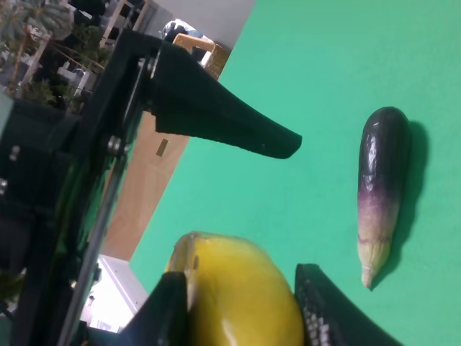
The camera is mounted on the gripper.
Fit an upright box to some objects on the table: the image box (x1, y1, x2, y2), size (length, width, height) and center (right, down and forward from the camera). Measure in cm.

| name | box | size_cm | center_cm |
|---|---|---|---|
| purple eggplant | [358, 107, 411, 288] | [15.6, 3.1, 4.0] | [13.5, 1.9, 39.4] |

